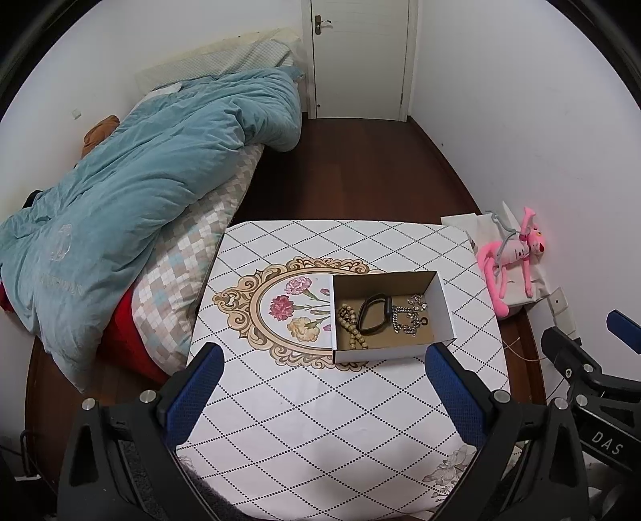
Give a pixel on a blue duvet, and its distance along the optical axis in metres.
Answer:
[132, 192], 0.368 m
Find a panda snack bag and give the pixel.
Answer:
I don't see the panda snack bag anywhere in the frame.
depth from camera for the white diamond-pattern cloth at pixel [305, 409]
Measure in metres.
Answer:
Roughly 0.324 m.
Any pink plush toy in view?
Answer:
yes
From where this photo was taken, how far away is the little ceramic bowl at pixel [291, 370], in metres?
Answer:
I can't see the little ceramic bowl here.
